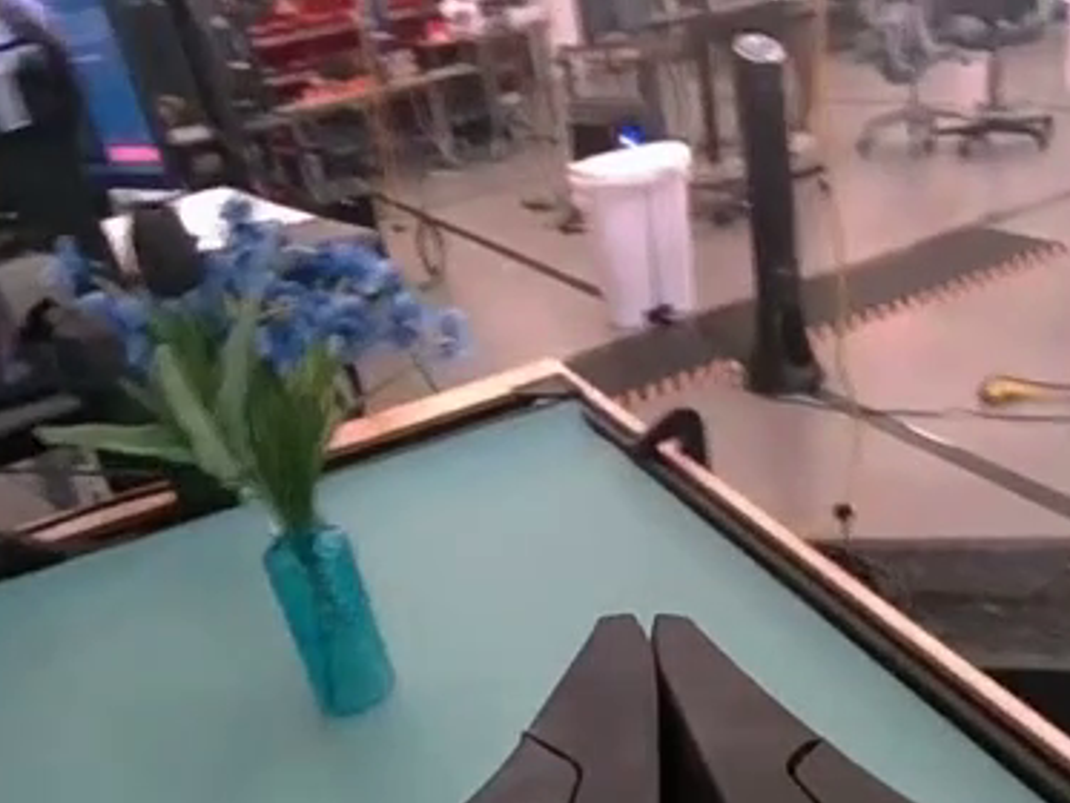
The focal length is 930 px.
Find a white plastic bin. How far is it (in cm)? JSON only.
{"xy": [626, 182], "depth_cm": 335.3}
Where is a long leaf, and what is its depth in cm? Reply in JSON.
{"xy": [136, 440], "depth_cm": 45.8}
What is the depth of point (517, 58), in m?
4.749
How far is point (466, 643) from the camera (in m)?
0.650
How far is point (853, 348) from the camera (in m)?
3.131
